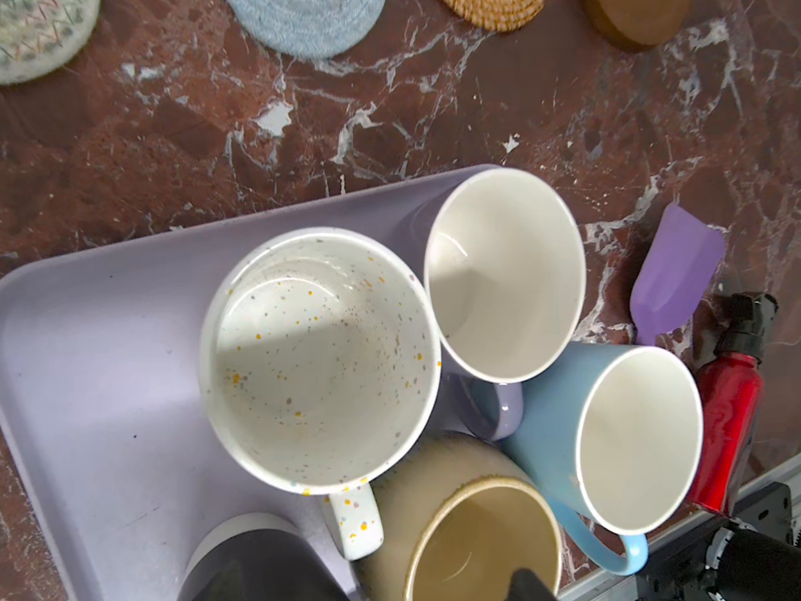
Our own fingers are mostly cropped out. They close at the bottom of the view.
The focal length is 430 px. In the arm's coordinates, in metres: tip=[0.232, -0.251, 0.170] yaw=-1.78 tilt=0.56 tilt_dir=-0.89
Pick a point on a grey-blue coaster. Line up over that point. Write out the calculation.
Grey-blue coaster: pixel (309, 9)
Spot straight below the gripper: (301, 494)
Gap right in the image ≈ 0.025 m
Gap up in the image ≈ 0.217 m
Image right, in the arm's axes = (cos(yaw), sin(yaw)) = (cos(-1.78), sin(-1.78)) = (-0.208, -0.978)
Image up, in the arm's axes = (-sin(yaw), cos(yaw)) = (0.978, -0.208)
Move = gap right · image right + gap up · image up = 0.025 · (-0.208, -0.978) + 0.217 · (0.978, -0.208) = (0.207, -0.070) m
New position = tip + move = (0.232, -0.251) + (0.207, -0.070) = (0.439, -0.321) m
Distance to move = √(0.207² + (-0.070)²) = 0.219 m
Lined up already (within 0.02 m)? 0.219 ≥ 0.02, so no
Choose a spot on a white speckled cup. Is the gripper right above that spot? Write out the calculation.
White speckled cup: pixel (318, 335)
Spot straight below the gripper: (301, 494)
Gap right in the image ≈ 0.031 m
Gap up in the image ≈ 0.053 m
Image right, in the arm's axes = (cos(yaw), sin(yaw)) = (cos(-1.78), sin(-1.78)) = (-0.208, -0.978)
Image up, in the arm's axes = (-sin(yaw), cos(yaw)) = (0.978, -0.208)
Move = gap right · image right + gap up · image up = 0.031 · (-0.208, -0.978) + 0.053 · (0.978, -0.208) = (0.045, -0.041) m
New position = tip + move = (0.232, -0.251) + (0.045, -0.041) = (0.277, -0.292) m
Distance to move = √(0.045² + (-0.041)²) = 0.061 m
Lined up (within 0.02 m)? 0.061 ≥ 0.02, so no
